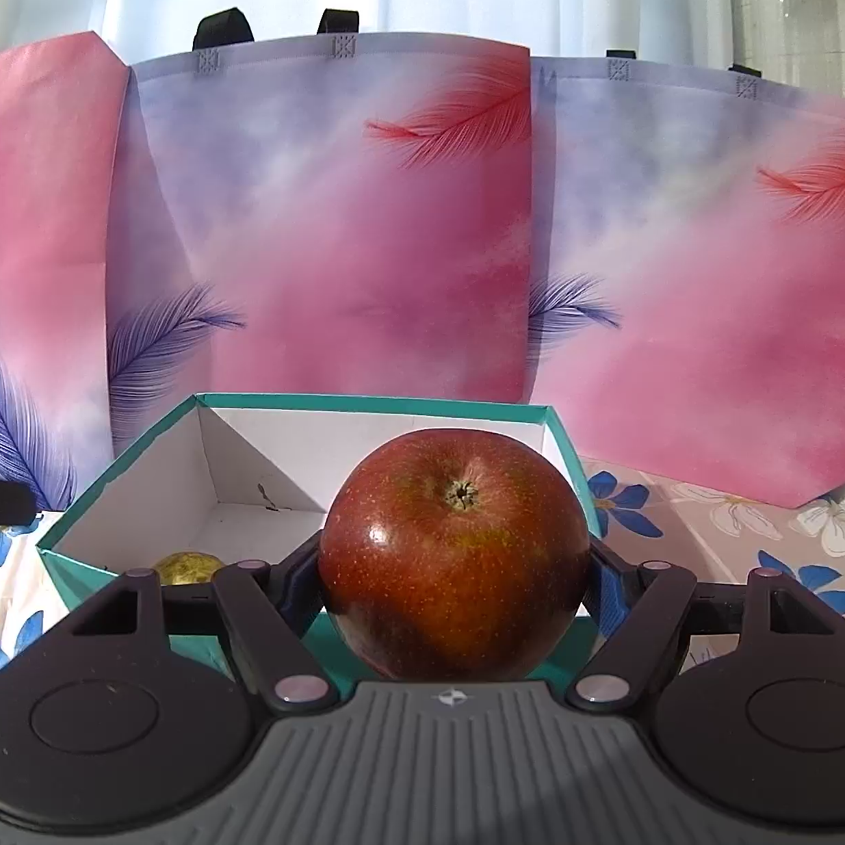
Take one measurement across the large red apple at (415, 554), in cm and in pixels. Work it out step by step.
Physical span ≈ 6.0 cm
Edge pixels: (319, 554), (589, 554)
Apparent span = 589 - 319 = 270 px
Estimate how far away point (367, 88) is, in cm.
35.8
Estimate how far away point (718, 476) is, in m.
0.448
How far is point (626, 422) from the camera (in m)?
0.482
